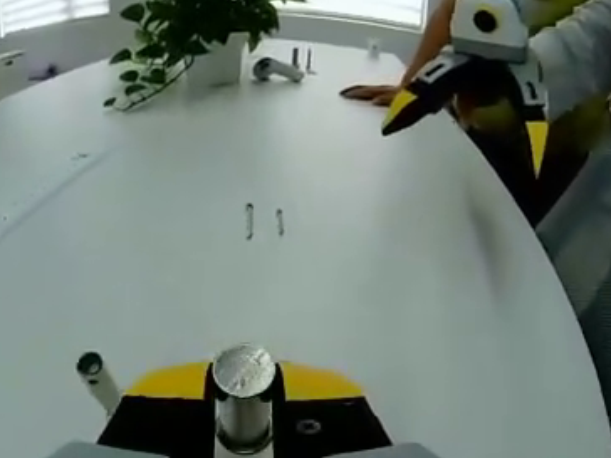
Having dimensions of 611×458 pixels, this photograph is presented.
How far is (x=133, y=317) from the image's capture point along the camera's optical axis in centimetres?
22.2

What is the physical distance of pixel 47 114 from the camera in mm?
557

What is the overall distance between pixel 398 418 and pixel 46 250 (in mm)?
310

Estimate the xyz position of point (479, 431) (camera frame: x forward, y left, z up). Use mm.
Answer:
(180, -116, -127)

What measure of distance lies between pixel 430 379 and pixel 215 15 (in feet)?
2.361

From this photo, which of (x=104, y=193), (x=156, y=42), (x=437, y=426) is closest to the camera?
(x=437, y=426)

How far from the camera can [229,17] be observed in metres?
0.631

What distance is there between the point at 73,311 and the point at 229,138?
35.0 cm

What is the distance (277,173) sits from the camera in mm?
419

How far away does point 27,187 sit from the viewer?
33.4 centimetres

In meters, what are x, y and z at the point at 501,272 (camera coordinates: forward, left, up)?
(0.310, -0.194, -0.044)

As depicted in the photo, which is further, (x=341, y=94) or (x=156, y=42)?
(x=341, y=94)

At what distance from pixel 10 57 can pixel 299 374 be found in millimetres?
3307

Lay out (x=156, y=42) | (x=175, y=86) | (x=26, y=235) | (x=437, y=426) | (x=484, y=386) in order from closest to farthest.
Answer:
1. (x=437, y=426)
2. (x=484, y=386)
3. (x=26, y=235)
4. (x=156, y=42)
5. (x=175, y=86)

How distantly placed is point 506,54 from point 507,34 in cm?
2.0

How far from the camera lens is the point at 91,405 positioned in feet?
0.529

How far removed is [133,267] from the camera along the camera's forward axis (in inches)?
10.27

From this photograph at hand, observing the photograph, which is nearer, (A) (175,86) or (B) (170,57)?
(B) (170,57)

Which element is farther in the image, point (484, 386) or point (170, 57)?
point (170, 57)

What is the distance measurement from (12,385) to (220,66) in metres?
0.732

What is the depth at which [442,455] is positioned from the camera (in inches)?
6.59

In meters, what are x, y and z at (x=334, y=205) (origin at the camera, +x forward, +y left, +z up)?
(0.374, -0.031, 0.024)

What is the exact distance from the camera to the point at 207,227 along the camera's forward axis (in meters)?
0.317
